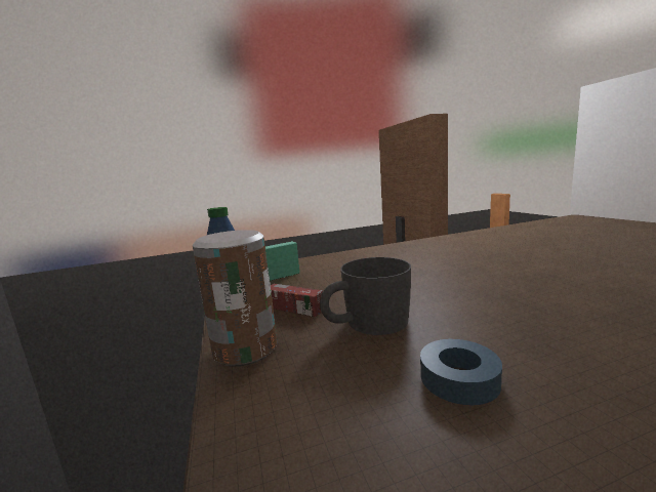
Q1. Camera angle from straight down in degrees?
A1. 77°

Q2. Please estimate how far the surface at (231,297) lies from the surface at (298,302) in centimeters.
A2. 13.2 cm

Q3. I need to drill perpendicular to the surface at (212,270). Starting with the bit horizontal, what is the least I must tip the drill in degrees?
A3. 0°

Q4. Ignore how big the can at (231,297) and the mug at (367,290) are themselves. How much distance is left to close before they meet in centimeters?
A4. 4.8 cm

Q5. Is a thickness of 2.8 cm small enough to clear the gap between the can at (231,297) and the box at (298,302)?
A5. yes

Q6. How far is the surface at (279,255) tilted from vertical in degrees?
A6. 0°

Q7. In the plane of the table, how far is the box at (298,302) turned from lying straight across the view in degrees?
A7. 31°

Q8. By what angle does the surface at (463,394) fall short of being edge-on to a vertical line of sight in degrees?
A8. 0°

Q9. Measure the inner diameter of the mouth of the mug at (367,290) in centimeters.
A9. 7.5 cm

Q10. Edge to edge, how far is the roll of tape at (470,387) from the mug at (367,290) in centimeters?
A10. 5.8 cm

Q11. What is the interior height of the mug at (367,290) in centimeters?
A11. 6.2 cm

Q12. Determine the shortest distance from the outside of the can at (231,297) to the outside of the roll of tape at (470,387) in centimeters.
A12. 14.3 cm

